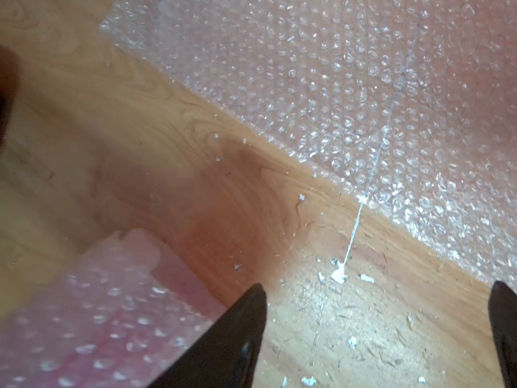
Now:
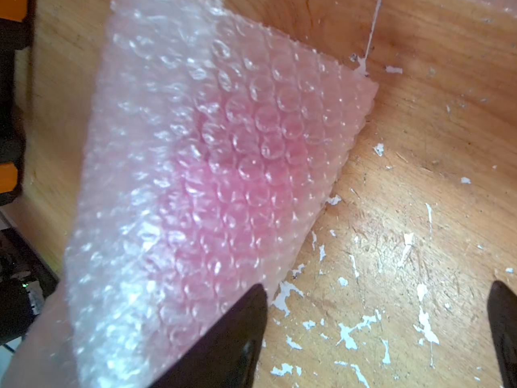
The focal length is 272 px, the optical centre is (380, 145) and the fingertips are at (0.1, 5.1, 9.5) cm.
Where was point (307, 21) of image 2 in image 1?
[295, 221]
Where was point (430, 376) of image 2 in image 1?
out of view
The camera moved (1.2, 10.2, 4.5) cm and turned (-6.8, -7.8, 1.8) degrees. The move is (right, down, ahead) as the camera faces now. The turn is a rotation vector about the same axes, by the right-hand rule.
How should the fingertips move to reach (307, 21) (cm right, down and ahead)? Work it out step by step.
Match in image 1: (295, 221)
Lens distortion: small, but non-square pixels can throw off triangulation
Depth by eye ≈ 16.9 cm
Right of the camera ≈ -4.6 cm
Down from the camera ≈ -7.2 cm
Offset = (right, down, depth) - fingertips = (-4.6, -7.2, 16.9) - (0.1, 5.1, 9.5) = (-4.7, -12.3, 7.4) cm
Between the fingers? no
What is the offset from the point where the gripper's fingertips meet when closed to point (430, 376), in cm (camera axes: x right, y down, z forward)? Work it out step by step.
Match in image 1: out of view, so can't triangulate
Depth by eye ≈ 15.8 cm
Right of the camera ≈ 2.9 cm
Down from the camera ≈ 12.5 cm
Offset = (right, down, depth) - fingertips = (2.9, 12.5, 15.8) - (0.1, 5.1, 9.5) = (2.8, 7.4, 6.3) cm
Between the fingers? no
